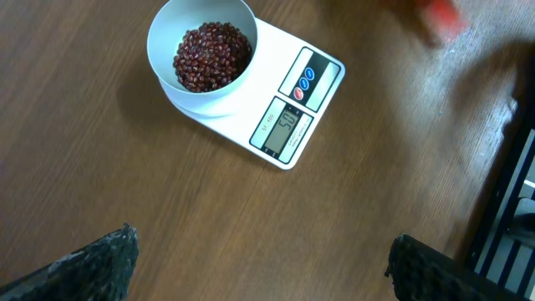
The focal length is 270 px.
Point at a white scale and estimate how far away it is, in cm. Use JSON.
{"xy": [288, 88], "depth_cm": 33.7}
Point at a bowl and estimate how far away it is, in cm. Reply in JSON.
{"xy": [182, 15], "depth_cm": 31.1}
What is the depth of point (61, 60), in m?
0.391
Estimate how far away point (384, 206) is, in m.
0.330
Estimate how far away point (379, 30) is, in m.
0.360
